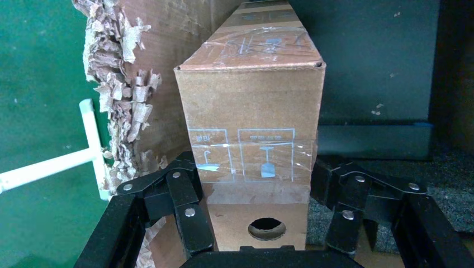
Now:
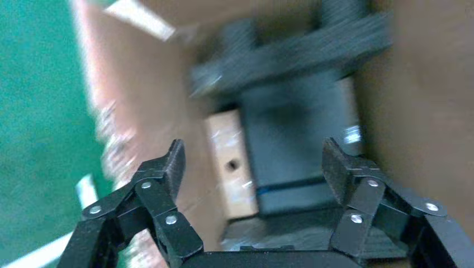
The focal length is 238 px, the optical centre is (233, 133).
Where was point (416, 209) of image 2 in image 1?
on the gripper
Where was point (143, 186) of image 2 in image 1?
on the gripper
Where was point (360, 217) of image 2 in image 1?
on the gripper
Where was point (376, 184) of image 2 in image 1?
on the gripper
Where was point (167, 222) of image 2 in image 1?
on the gripper
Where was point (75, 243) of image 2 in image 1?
on the gripper
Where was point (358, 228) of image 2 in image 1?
on the gripper
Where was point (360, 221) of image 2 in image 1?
on the gripper
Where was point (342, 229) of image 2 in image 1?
on the gripper
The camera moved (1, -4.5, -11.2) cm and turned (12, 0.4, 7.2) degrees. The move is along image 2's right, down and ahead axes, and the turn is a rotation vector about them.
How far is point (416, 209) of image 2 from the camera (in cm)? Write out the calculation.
In image 1: it moves with the camera, so can't triangulate
Depth ≈ 9.5 cm
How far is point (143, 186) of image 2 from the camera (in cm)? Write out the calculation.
In image 1: it moves with the camera, so can't triangulate
Depth ≈ 10.9 cm
